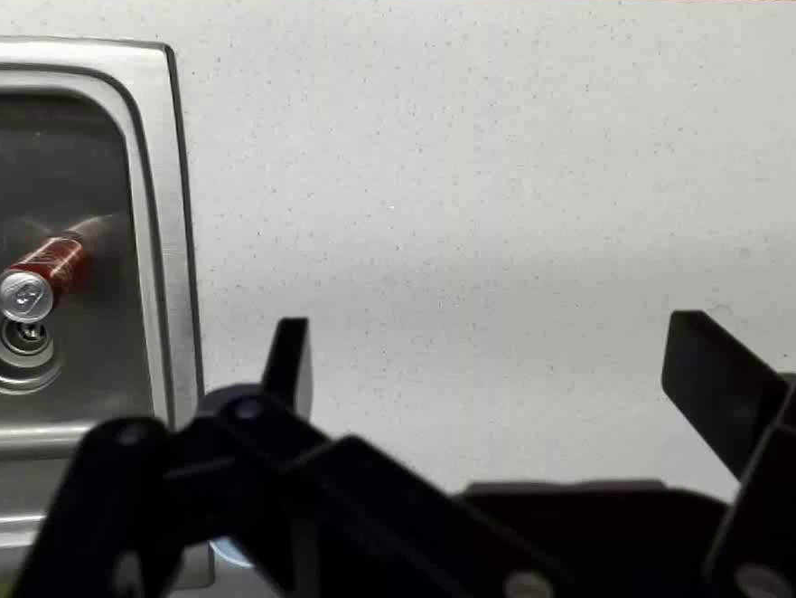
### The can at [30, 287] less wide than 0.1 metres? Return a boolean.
true

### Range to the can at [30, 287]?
~24 inches

